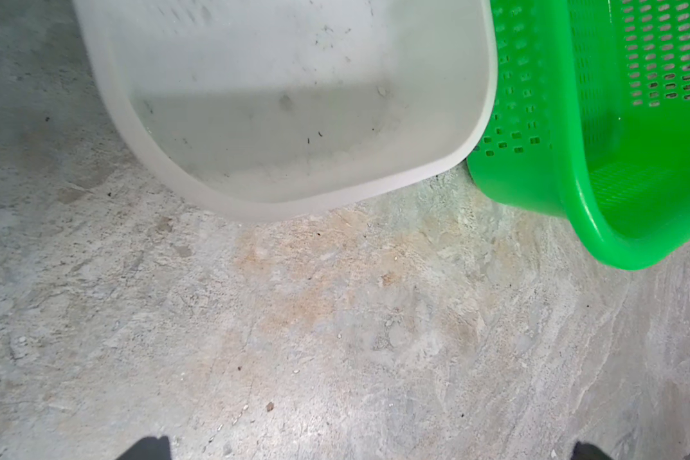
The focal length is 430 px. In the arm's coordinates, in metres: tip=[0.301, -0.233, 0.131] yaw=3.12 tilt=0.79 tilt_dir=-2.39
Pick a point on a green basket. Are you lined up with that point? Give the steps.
Green basket: pixel (622, 142)
Spot straight below the gripper: (221, 339)
Error right in the image ≈ 0.340 m
Error up in the image ≈ 0.114 m
Image right, in the arm's axes = (cos(yaw), sin(yaw)) = (cos(3.12), sin(3.12)) = (-1.000, 0.022)
Image up, in the arm's axes = (-sin(yaw), cos(yaw)) = (-0.022, -1.000)
Move = error right * image right + error up * image up = 0.340 * (-1.000, 0.022) + 0.114 * (-0.022, -1.000) = (-0.343, -0.107) m
Goal = tip + move = (0.301, -0.233) + (-0.343, -0.107) = (-0.042, -0.340) m
Length of the move = sqrt((-0.343)^2 + (-0.107)^2) = 0.359 m
Lined up (within 0.02 m)? 0.359 >= 0.02, so no
